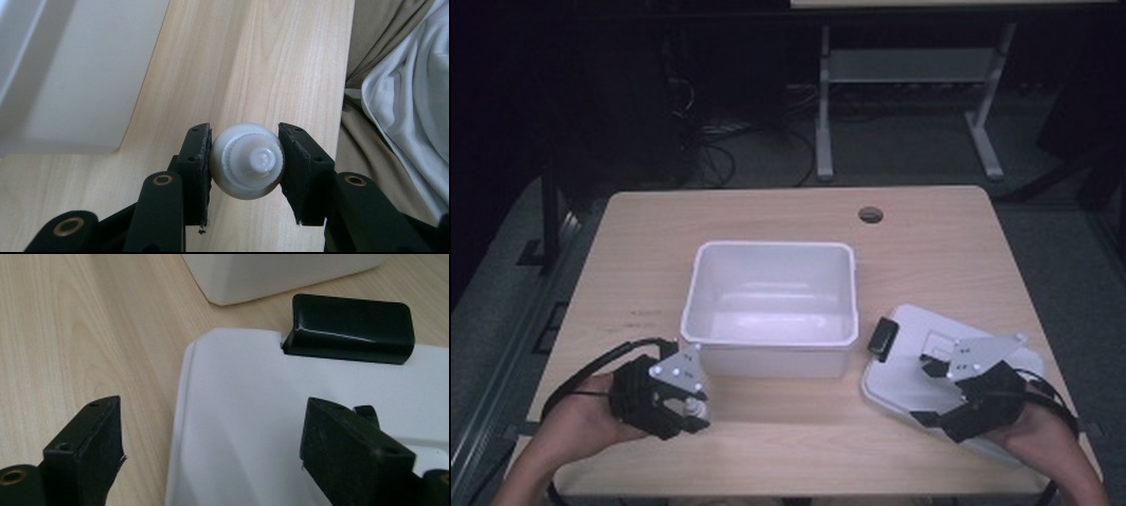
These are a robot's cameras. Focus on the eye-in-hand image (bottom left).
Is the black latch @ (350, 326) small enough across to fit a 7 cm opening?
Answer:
yes
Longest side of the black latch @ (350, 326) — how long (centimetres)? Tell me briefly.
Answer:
Somewhere around 6.5 cm.
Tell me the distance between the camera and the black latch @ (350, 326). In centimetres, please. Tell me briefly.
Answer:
About 15.9 cm from the camera.
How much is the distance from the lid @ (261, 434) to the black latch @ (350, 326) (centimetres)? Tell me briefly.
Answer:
Looks like 7.8 cm.
